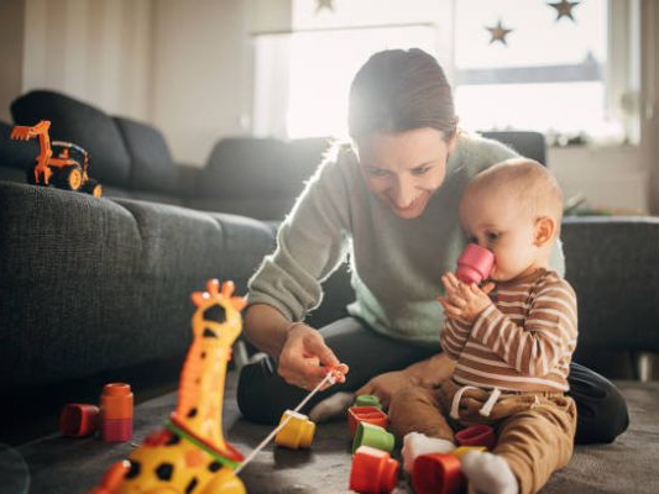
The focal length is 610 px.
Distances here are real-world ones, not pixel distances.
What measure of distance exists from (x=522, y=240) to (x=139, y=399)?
92cm

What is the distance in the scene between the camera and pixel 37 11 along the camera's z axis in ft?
8.95

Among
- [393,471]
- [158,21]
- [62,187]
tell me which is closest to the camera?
[393,471]

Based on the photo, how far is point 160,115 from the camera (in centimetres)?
357

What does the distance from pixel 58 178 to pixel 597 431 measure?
1058mm

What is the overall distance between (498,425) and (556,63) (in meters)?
2.69

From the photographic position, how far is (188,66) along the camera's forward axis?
352 centimetres

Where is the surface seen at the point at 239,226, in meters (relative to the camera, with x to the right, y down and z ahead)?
(-0.24, -0.06, 1.67)

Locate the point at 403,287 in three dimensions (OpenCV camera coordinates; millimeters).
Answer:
(135, 73, 1114)

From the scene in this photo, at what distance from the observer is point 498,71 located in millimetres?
3139

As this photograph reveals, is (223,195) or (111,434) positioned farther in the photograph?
(223,195)

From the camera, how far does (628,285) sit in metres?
1.59

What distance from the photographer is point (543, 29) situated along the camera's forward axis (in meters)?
3.05

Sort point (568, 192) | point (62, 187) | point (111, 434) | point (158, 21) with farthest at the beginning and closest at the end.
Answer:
point (158, 21) > point (568, 192) > point (62, 187) > point (111, 434)

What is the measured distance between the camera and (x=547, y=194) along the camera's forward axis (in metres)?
0.84

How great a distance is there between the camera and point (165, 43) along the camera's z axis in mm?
3556

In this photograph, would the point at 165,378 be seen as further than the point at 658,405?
Yes

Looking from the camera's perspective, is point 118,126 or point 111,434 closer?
point 111,434

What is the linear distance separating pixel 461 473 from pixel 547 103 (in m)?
2.77

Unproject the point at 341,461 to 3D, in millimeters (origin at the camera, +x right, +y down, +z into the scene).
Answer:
(18, 303, 866)

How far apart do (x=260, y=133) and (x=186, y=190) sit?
854 mm

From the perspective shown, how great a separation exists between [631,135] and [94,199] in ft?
8.72

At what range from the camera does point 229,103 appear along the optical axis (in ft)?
11.3
